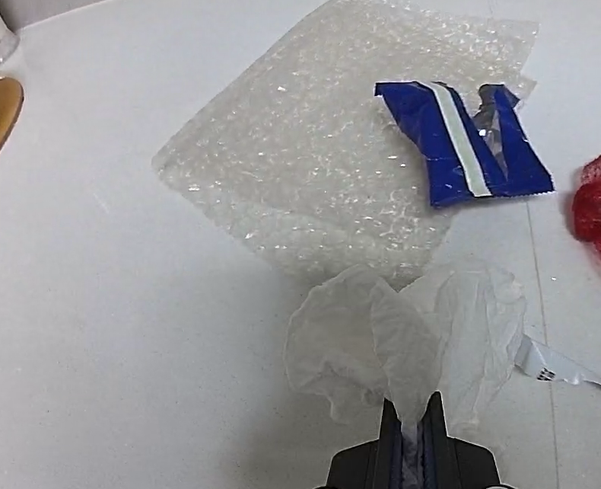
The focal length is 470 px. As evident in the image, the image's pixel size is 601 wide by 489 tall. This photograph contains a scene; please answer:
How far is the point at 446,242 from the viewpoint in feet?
0.76

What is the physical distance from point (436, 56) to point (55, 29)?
1.393 feet

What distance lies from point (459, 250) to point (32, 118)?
1.214 feet

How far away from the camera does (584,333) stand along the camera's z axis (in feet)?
0.64

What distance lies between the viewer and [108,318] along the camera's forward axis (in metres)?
0.24

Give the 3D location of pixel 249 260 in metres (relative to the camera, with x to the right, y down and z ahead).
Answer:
(-0.027, 0.008, 0.245)

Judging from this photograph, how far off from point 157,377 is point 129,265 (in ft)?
0.23

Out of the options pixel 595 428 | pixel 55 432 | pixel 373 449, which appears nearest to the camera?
pixel 373 449

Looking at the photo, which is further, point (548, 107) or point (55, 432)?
point (548, 107)

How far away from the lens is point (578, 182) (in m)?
0.24

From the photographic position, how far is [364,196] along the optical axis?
0.836 ft

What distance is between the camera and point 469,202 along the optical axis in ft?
0.80

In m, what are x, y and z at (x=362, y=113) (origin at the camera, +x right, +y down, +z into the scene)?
(0.037, -0.083, 0.289)

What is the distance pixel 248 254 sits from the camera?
9.73 inches

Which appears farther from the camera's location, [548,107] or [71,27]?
[71,27]

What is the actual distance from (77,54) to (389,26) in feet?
0.97

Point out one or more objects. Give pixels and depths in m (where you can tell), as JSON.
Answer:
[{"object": "crumpled clear plastic bag", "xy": [399, 334]}, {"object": "white table", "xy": [33, 334], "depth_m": 0.246}, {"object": "bubble wrap sheet", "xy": [322, 136], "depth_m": 0.283}, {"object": "blue wrapper", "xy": [467, 144], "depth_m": 0.225}]

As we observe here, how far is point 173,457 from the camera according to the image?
0.651 ft
